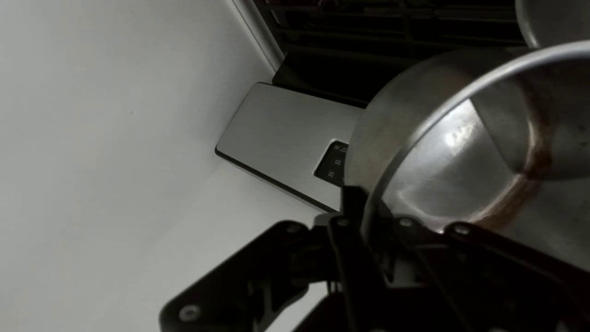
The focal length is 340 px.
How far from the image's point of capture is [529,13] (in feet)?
0.88

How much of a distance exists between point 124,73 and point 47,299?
398 mm

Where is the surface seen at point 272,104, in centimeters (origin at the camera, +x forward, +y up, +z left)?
(65.4, 12.3, 4.9)

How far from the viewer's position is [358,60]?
0.58 metres

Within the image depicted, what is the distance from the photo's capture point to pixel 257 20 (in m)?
0.68

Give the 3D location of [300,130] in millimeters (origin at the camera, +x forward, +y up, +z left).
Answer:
(580, 65, -6)

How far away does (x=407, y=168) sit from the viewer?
222mm

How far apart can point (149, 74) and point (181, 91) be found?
6.2cm

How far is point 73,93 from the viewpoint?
52.7cm

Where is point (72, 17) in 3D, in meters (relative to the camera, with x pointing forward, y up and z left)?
(0.508, 0.227, 0.338)

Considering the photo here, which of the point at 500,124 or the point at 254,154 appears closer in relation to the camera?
the point at 500,124

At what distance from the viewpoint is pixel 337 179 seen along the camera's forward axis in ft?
1.64

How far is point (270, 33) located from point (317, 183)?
0.36 meters

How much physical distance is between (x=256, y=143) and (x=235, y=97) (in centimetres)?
14.2

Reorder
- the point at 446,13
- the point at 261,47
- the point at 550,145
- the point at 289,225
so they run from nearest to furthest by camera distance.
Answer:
1. the point at 289,225
2. the point at 550,145
3. the point at 446,13
4. the point at 261,47

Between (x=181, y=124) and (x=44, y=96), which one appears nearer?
(x=44, y=96)

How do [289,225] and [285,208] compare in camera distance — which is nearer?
[289,225]

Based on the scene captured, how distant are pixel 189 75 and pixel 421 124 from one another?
0.60m

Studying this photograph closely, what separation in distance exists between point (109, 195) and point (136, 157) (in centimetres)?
8.0

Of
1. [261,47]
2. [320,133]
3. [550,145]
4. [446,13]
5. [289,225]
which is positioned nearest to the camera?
[289,225]

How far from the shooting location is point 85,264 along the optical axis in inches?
23.26

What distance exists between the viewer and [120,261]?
63.1 centimetres

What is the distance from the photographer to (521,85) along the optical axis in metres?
0.19
